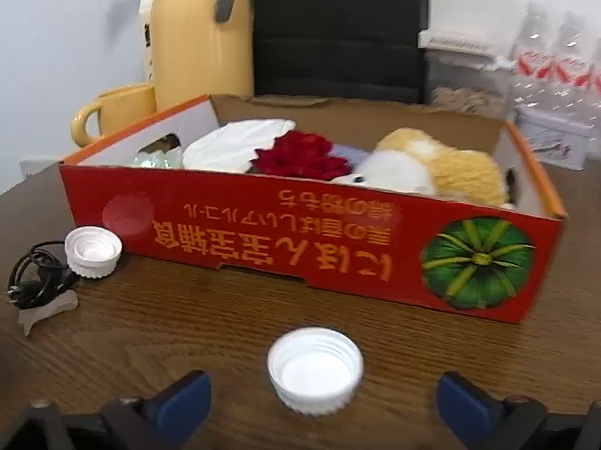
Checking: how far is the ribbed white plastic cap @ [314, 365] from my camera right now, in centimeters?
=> 17.6 centimeters
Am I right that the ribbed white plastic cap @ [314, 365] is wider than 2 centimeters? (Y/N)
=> Y
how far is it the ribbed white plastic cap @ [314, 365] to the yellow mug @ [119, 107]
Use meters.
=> 0.495 meters
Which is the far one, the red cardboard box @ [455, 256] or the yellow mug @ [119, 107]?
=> the yellow mug
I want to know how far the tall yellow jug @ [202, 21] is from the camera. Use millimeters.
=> 412 millimeters
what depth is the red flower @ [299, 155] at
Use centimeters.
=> 25.2 centimeters
